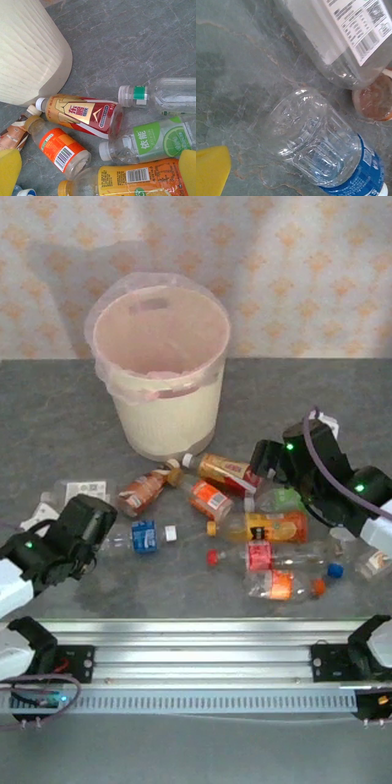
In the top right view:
(1) How far are you from the blue-label bottle near 331,153? Measure from the fingertips. Tell me briefly.
Solution: The distance separating the blue-label bottle near 331,153 from the fingertips is 0.079 meters.
